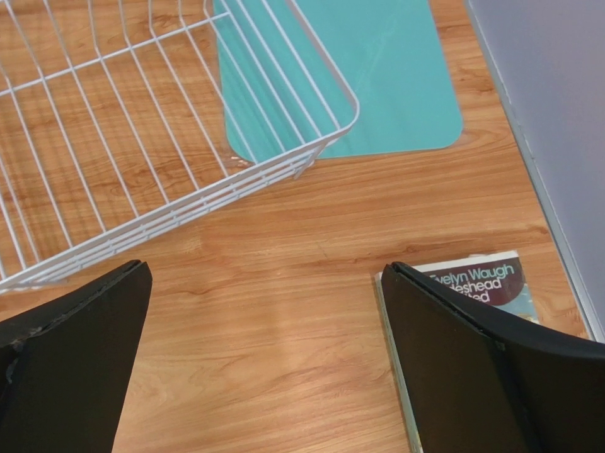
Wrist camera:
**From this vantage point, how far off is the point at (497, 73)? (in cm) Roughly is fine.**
48

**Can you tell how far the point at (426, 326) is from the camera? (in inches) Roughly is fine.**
4

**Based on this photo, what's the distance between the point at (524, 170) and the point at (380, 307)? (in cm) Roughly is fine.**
22

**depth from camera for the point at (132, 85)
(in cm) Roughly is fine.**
41

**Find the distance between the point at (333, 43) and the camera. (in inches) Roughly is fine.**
18

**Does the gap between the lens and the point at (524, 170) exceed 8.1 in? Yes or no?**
Yes

